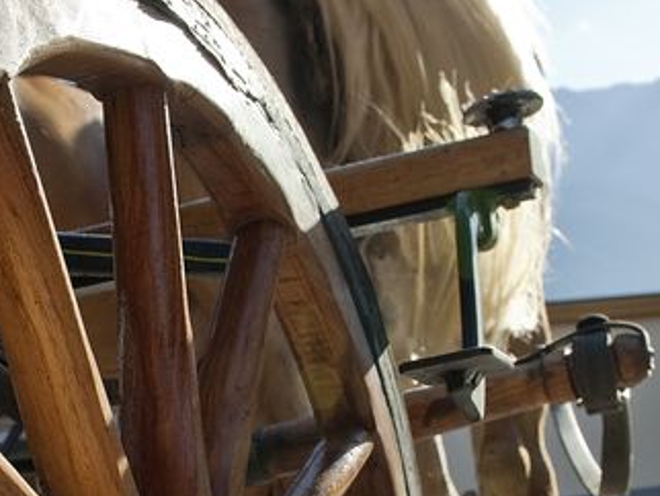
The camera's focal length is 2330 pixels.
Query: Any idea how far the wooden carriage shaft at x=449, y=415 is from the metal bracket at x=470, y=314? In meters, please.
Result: 0.150m
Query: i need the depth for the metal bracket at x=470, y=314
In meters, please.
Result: 2.385m
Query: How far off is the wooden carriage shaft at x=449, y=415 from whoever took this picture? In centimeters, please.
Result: 248.5cm
